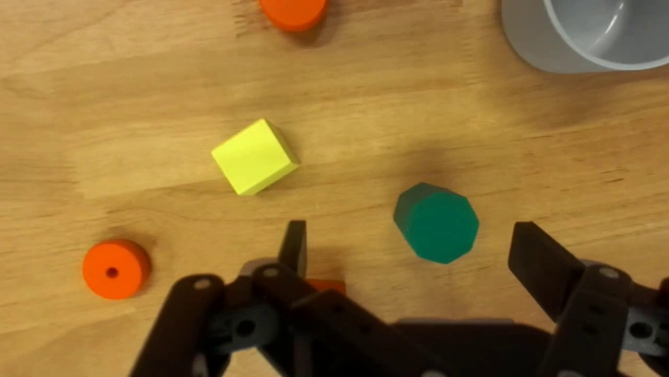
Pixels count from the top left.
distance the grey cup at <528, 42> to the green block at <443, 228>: 4 inches
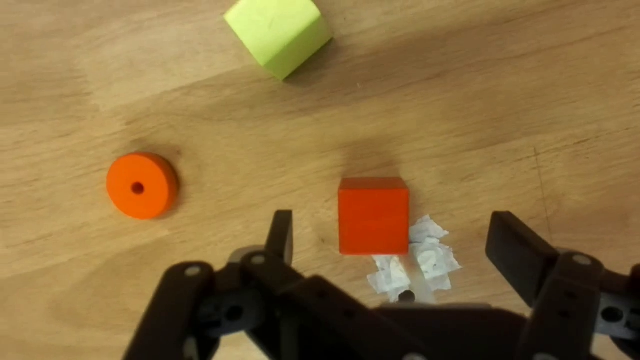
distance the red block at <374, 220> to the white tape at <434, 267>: 2 inches
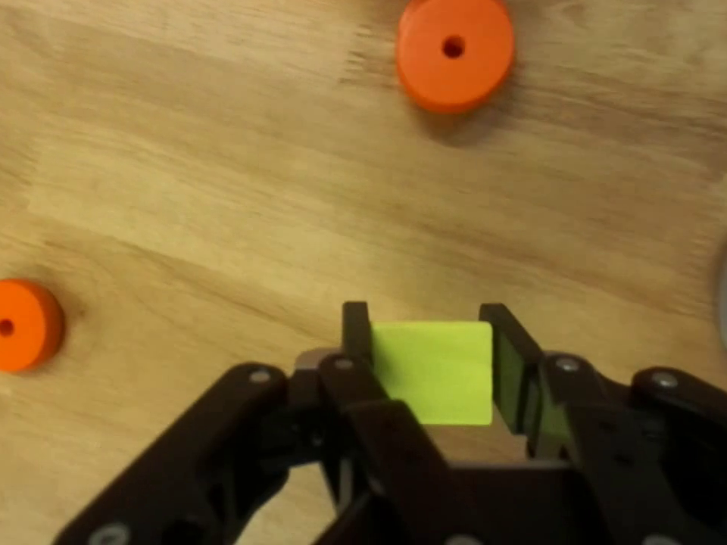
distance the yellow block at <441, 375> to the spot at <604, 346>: 3 inches
